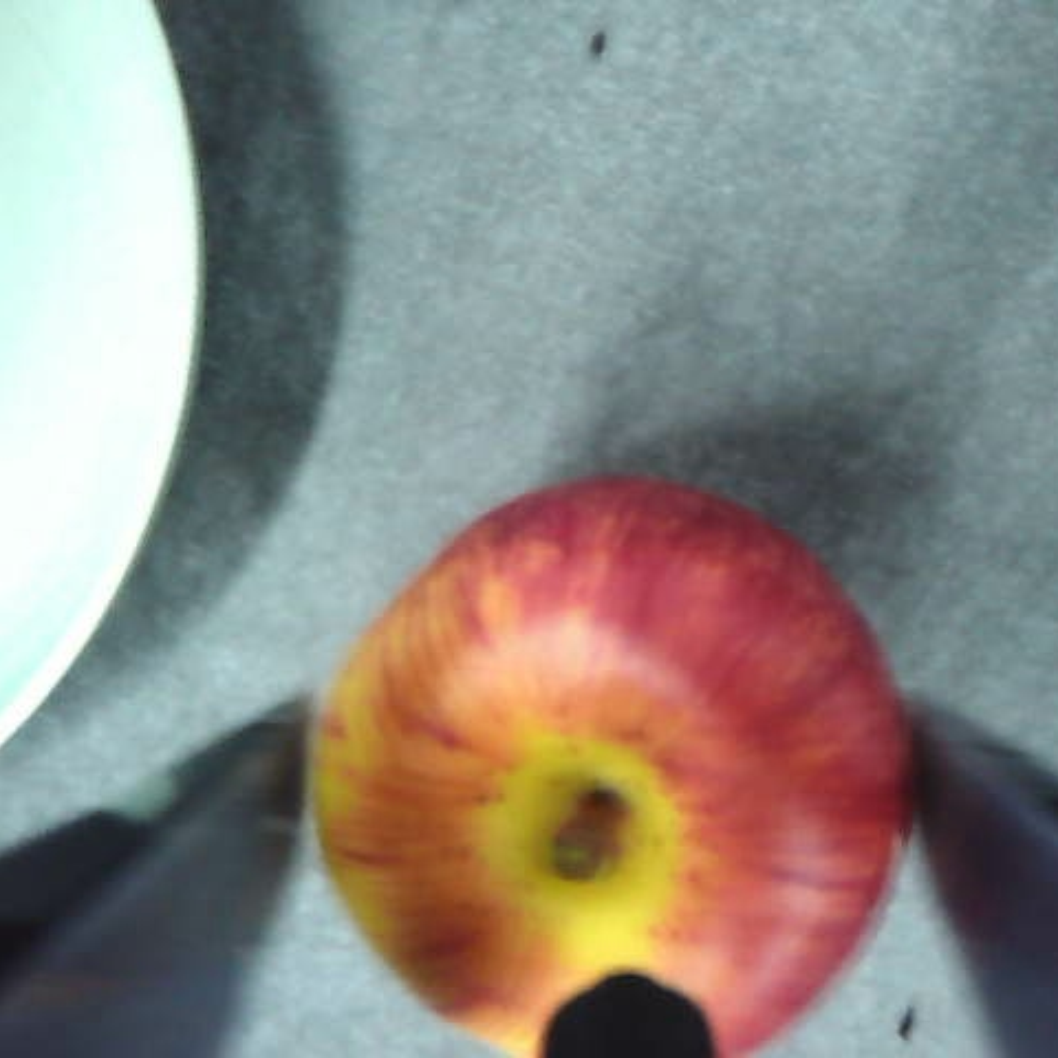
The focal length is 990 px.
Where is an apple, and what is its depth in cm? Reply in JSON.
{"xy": [611, 743], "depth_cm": 10.2}
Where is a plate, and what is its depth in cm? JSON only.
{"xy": [45, 159], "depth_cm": 17.5}
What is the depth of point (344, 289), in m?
0.170
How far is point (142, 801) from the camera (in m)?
0.098
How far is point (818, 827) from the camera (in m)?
0.099
